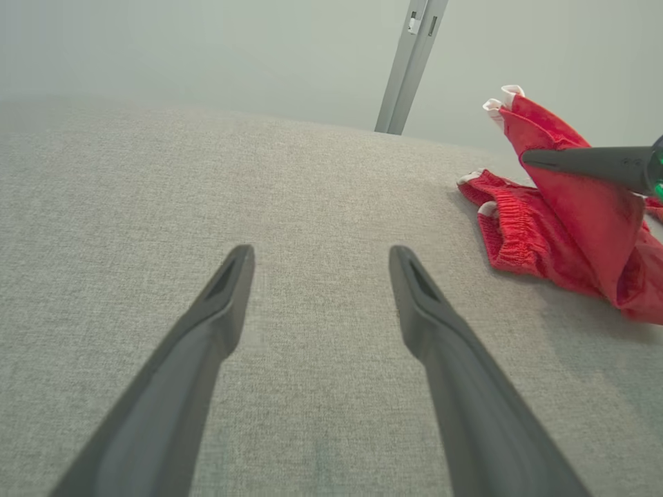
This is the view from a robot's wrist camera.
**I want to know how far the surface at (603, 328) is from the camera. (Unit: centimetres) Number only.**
24.7

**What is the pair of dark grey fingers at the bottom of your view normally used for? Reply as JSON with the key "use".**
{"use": "gripping and holding objects"}

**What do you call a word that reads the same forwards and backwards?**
A palindrome

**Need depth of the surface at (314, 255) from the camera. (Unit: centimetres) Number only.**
23.5

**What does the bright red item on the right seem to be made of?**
Fabric

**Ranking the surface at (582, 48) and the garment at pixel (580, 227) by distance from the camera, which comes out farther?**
surface at (582, 48)

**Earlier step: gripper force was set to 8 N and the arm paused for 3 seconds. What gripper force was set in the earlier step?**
8 N

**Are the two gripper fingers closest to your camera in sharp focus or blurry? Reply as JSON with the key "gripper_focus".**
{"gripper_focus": "blurry"}

